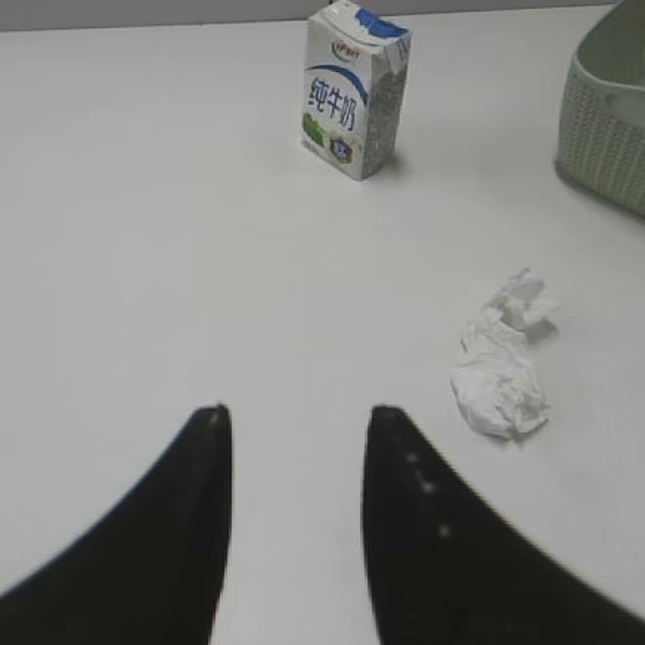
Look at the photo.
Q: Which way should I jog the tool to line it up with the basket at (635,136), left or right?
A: I'd say right.
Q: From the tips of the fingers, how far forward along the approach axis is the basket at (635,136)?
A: 352 mm in the pointing direction.
